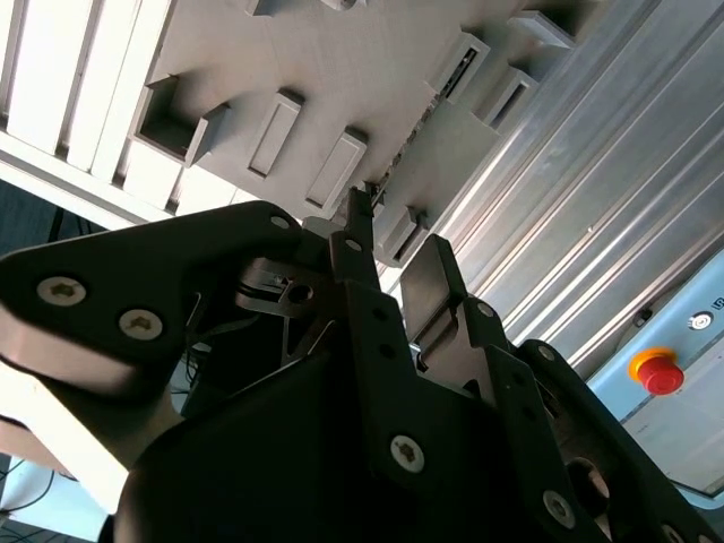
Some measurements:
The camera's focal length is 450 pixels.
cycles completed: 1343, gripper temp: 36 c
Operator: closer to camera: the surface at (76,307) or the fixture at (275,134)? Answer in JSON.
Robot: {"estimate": "surface at (76,307)"}
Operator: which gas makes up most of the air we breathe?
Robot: nitrogen
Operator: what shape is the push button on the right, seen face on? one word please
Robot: round
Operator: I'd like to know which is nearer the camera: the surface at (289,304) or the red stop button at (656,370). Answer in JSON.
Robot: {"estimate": "surface at (289,304)"}
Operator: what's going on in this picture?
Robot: a black robotic gripper is held over a grey metal plate with several raised rectangular slots and holders, with ridged metal rails and a light blue control panel off to the right.
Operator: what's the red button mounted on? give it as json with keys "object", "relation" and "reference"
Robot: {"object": "red button", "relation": "on", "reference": "light blue panel"}
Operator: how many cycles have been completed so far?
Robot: 1343 cycles have been completed.
